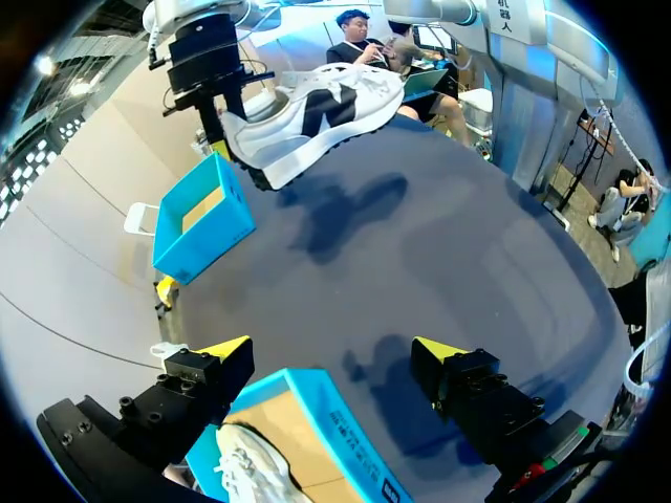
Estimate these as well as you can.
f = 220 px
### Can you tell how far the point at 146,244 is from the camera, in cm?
187.9 cm

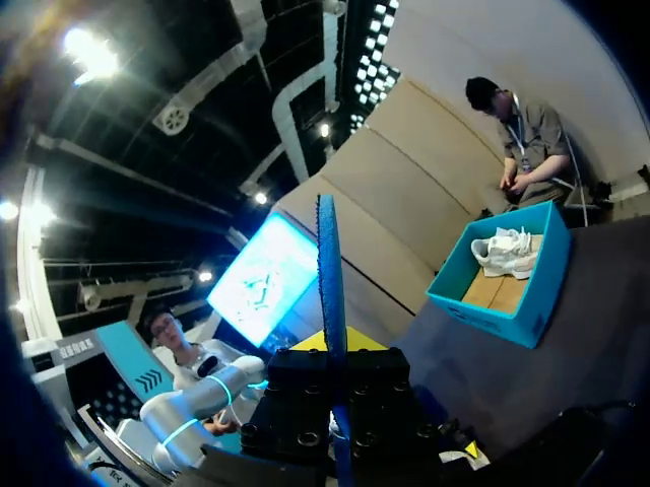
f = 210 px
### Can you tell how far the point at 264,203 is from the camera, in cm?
594.7 cm

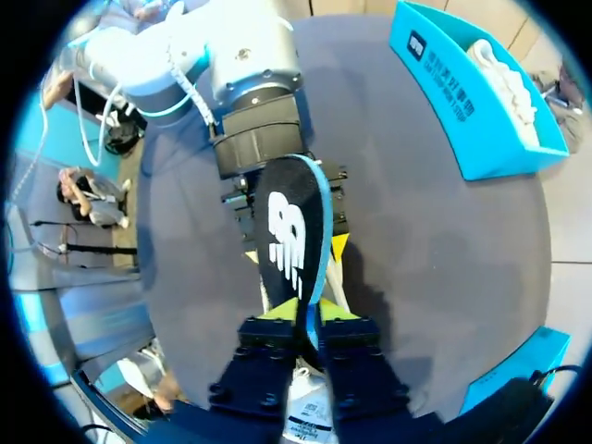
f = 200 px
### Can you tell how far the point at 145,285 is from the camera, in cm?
29.1 cm

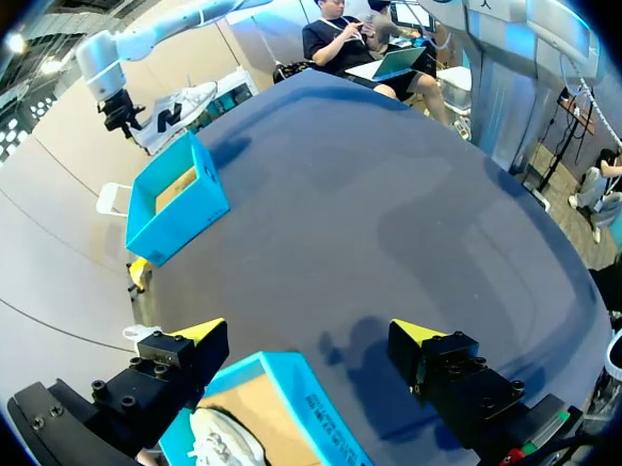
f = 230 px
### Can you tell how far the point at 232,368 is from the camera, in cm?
24.5 cm

